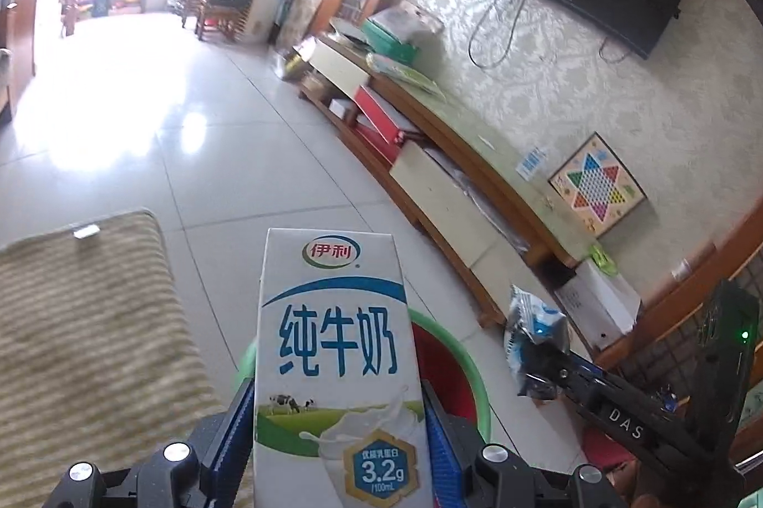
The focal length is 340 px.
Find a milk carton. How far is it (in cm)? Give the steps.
Pixel: (337, 374)
Endpoints: (254, 388), (421, 386)
Size in the image = sqrt((421 - 254)^2 + (388 - 386)^2) = 167 px
Physical size: about 5.1 cm
Depth = focal length * physical size / size in the image = 340 * 5.1 / 167 = 10.4 cm
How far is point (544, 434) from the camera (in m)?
0.912
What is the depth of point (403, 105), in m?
1.094
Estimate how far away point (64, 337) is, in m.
0.198
